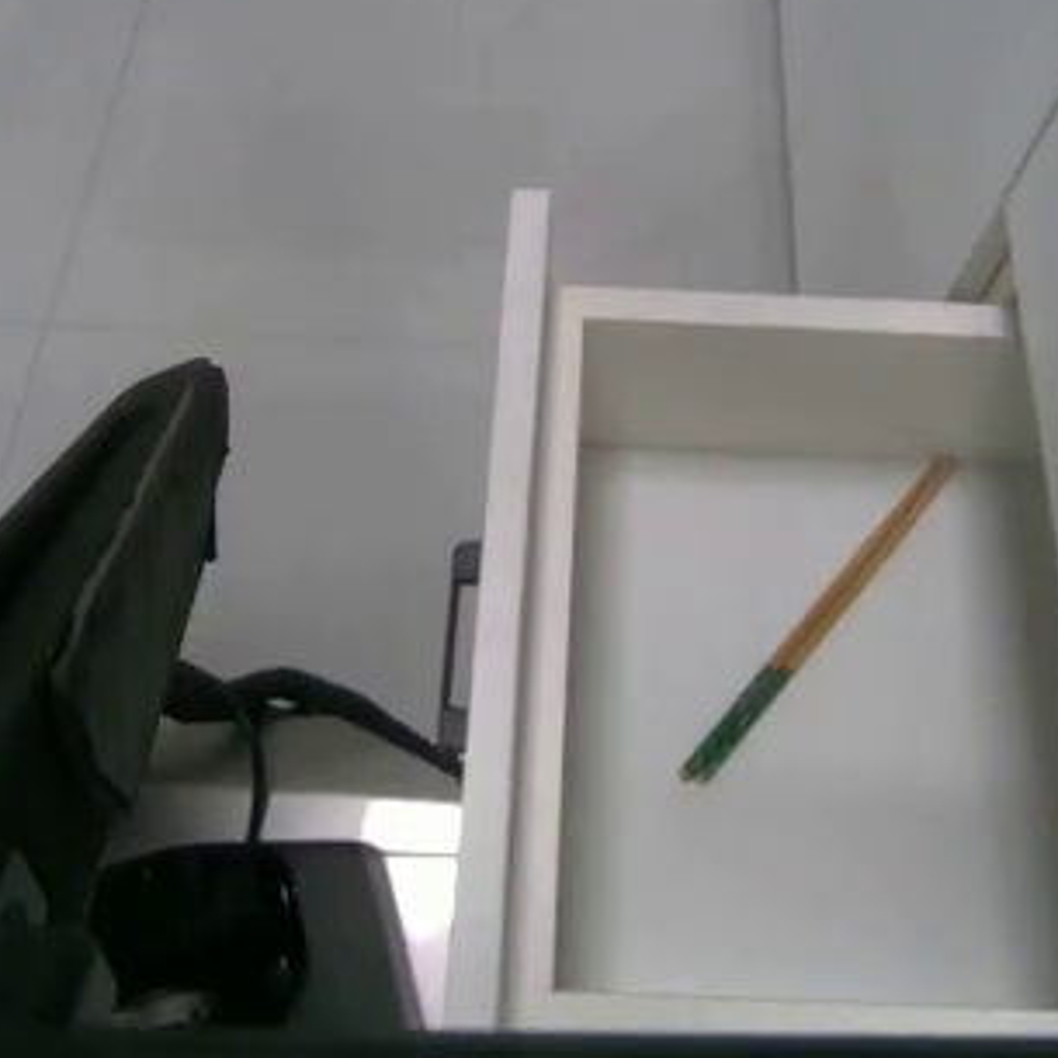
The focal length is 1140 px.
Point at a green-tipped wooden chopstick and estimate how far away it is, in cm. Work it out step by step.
Position in the image: (820, 619)
Opposite edges: (686, 783), (951, 457)
Span in the image = sqrt((951 - 686)^2 + (783 - 457)^2) = 420 px
Actual span ≈ 23.5 cm
Depth = focal length * actual span / span in the image = 1140 * 23.5 / 420 = 63.8 cm
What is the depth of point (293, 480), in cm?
109.0
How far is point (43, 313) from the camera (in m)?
1.179
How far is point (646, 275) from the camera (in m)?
1.178
